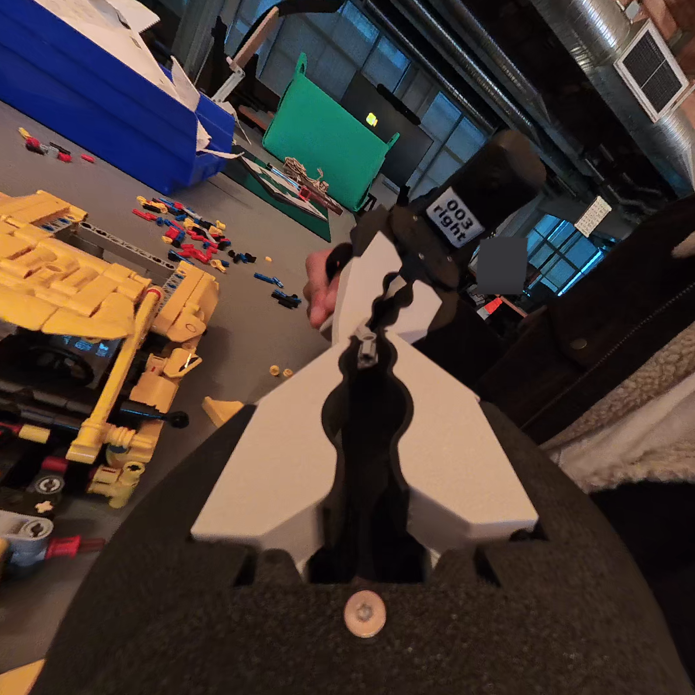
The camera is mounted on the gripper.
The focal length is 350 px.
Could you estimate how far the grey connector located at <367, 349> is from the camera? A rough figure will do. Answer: Around 0.14 m.
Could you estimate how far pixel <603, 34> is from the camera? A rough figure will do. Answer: Around 2.78 m.
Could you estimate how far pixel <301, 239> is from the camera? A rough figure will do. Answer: Around 0.68 m.
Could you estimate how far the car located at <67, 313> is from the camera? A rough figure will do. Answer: Around 0.14 m.
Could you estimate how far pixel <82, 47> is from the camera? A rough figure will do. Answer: Around 0.38 m.
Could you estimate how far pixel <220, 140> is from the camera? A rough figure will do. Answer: Around 0.60 m.
